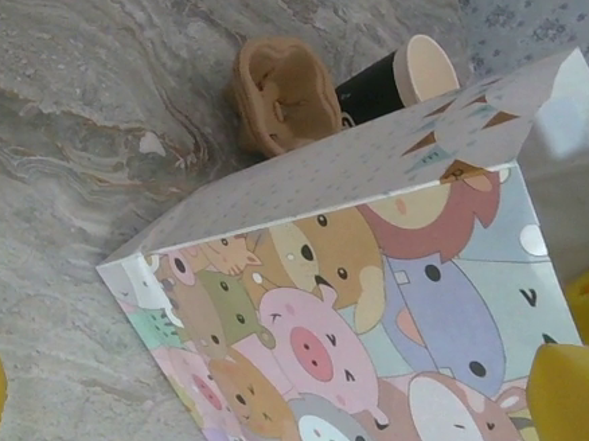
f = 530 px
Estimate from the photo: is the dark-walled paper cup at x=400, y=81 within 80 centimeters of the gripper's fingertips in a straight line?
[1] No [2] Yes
2
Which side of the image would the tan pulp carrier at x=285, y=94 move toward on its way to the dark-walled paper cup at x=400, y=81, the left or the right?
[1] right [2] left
1
